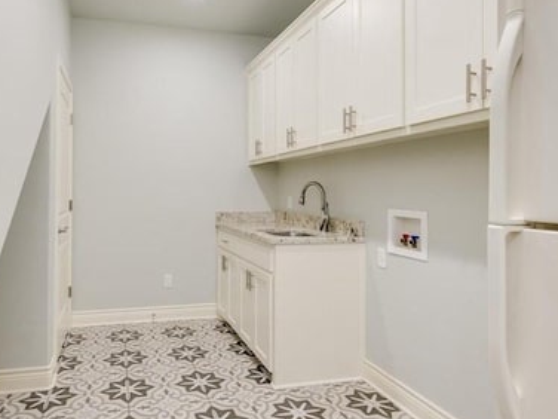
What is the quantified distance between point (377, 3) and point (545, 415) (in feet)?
6.22

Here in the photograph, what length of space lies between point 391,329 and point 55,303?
7.02ft

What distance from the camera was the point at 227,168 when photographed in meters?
3.93

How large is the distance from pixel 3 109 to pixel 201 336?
8.26 feet

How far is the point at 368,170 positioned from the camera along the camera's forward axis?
272cm

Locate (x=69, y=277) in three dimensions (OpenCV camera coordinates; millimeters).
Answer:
(-1804, 576, 3230)

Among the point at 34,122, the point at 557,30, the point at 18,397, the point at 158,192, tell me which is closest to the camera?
the point at 557,30

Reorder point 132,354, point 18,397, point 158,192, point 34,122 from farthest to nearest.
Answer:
1. point 158,192
2. point 132,354
3. point 18,397
4. point 34,122

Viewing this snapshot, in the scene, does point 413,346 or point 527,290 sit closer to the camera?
point 527,290

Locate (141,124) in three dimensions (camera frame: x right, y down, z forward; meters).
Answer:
(-1.30, -0.81, 3.59)

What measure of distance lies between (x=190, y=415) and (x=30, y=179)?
167cm

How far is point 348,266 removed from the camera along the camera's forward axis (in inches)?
108

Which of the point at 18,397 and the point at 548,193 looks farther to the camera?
the point at 18,397

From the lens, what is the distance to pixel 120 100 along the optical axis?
3502mm

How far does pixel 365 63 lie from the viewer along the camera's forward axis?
2220 mm

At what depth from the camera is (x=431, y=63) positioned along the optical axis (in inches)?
71.3

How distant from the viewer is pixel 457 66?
1.68 meters

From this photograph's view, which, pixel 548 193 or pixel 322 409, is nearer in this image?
pixel 548 193

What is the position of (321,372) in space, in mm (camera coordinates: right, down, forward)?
(239, 1019, 2674)

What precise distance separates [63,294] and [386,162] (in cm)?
255

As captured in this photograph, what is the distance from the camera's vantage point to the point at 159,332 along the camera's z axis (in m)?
3.38

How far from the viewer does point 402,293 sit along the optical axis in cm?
246

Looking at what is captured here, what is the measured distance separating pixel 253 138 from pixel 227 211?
2.46 ft
